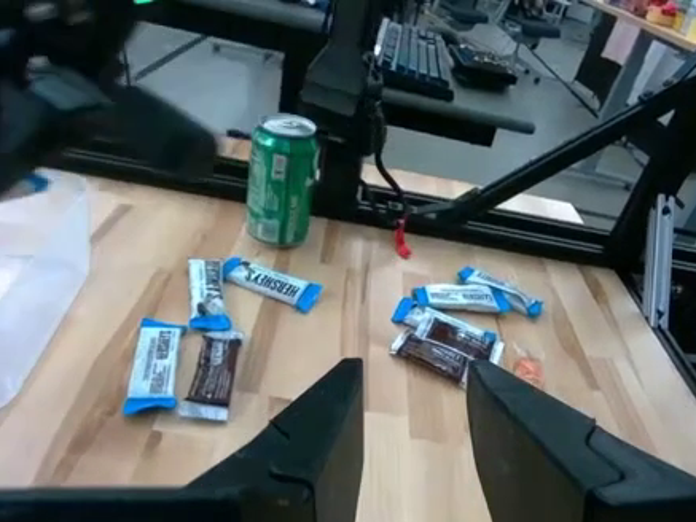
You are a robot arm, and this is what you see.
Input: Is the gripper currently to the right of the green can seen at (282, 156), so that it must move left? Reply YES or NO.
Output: YES.
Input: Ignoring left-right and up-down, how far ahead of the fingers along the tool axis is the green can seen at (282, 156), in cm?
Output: 38.7 centimetres.
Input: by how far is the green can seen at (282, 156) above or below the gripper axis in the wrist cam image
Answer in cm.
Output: Up: 1.1 centimetres.
